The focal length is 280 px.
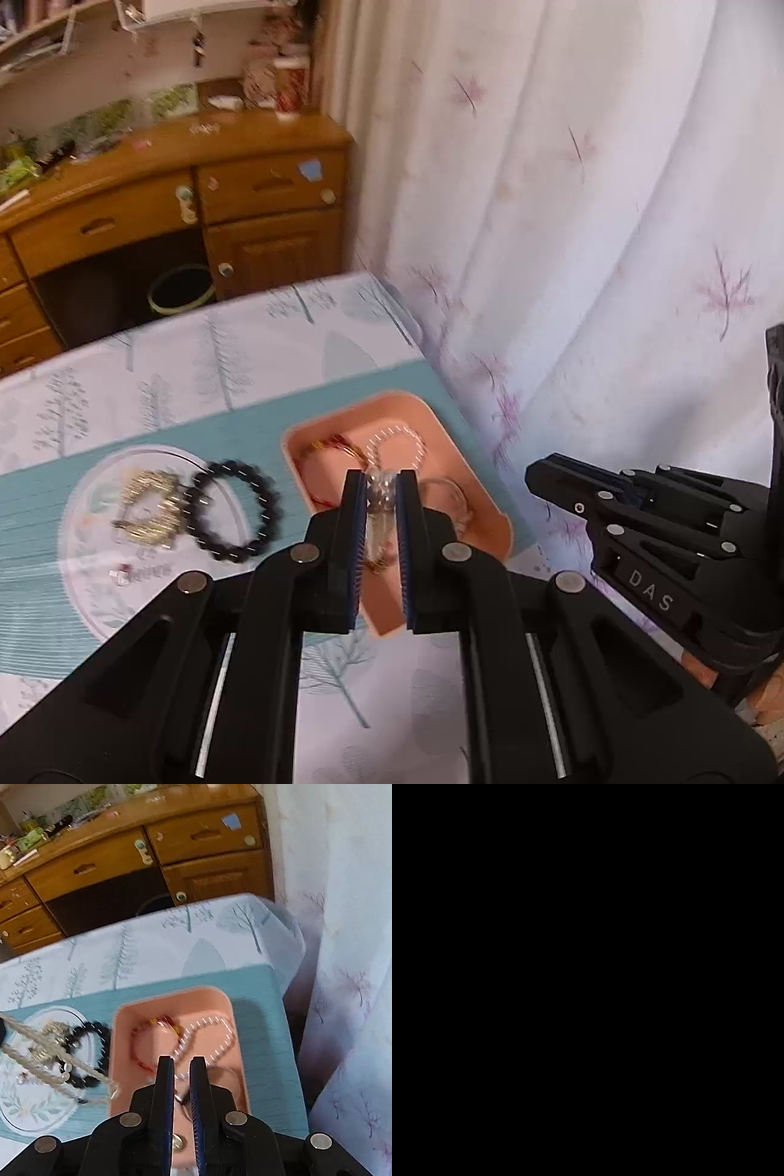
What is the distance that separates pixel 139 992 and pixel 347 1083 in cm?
33.4

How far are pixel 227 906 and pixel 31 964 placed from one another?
41.7 centimetres

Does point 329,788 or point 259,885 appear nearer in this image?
point 329,788

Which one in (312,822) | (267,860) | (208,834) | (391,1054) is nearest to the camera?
(391,1054)

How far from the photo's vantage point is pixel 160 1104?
0.085 meters

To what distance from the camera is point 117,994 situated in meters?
0.389

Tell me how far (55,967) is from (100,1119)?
314 mm

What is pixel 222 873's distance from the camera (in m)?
0.870

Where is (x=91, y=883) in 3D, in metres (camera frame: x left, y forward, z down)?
(0.370, 0.892, -0.356)

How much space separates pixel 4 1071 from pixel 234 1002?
380 millimetres

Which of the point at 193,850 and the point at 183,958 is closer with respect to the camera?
the point at 183,958

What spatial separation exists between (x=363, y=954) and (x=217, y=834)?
59.0cm

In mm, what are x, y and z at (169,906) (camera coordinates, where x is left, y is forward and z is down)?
(96, 985, -270)

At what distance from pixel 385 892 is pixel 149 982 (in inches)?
13.53

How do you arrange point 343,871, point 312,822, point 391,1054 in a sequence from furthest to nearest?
1. point 312,822
2. point 343,871
3. point 391,1054

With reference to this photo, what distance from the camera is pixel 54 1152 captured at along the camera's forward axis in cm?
5.7

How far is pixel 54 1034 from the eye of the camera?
36.6 cm

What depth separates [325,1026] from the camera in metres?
0.559

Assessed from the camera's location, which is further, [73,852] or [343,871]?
[73,852]

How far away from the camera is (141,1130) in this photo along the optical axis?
71mm

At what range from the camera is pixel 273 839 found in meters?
0.655

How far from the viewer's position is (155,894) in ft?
3.110

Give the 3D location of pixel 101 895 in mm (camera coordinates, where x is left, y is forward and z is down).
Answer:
(345, 942, -321)
